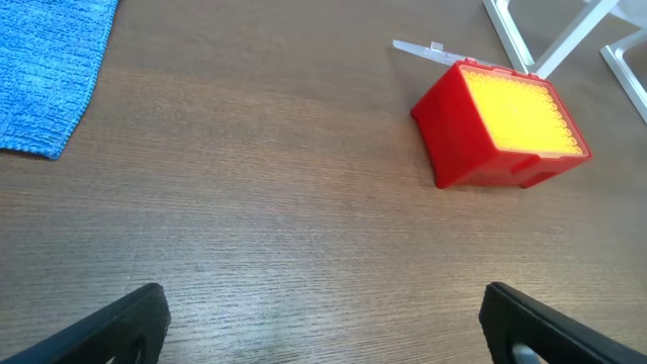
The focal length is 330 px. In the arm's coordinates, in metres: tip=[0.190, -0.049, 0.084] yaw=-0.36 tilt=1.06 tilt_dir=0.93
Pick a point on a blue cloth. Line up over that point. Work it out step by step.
Blue cloth: at (55, 30)
Spot straight below the gripper: (249, 330)
Offset right in the image ≈ -0.144 m
Offset up in the image ≈ 0.156 m
Image right, in the arm's axes = (cos(yaw), sin(yaw)) = (cos(-0.36), sin(-0.36)) = (0.936, -0.352)
Image up, in the arm's axes = (-sin(yaw), cos(yaw)) = (0.352, 0.936)
Move = offset right · image right + offset up · image up = -0.144 · (0.936, -0.352) + 0.156 · (0.352, 0.936) = (-0.080, 0.197) m
Goal = tip + move = (0.190, -0.049) + (-0.080, 0.197) = (0.110, 0.148) m
Length of the move = √((-0.080)² + 0.197²) = 0.213 m
Already lined up (within 0.02 m)? 0.213 ≥ 0.02, so no
